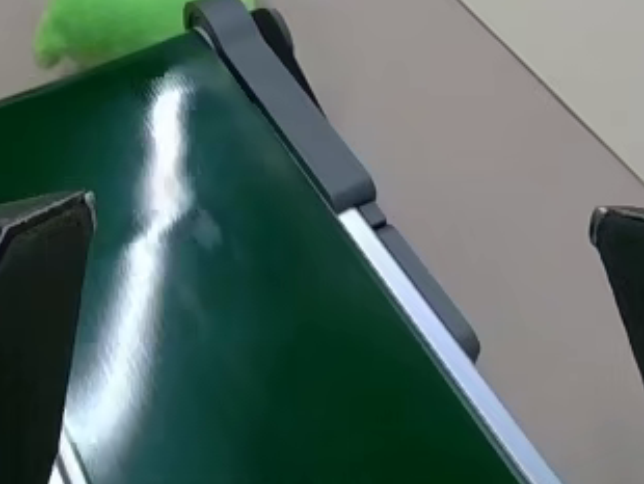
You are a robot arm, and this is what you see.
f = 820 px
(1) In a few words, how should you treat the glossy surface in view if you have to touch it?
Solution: Gently, to avoid scratching it
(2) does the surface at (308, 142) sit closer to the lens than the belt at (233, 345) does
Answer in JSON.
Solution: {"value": false}
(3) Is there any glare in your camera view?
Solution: Yes, a bright white streak of reflected light runs down the shiny surface on the left.
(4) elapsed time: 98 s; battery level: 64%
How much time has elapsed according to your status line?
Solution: The elapsed time is 98 s.
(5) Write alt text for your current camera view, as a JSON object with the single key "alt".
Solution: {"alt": "Wrist-camera view of a shiny dark green surface with a grey and silver edge, between two dark gripper fingers"}
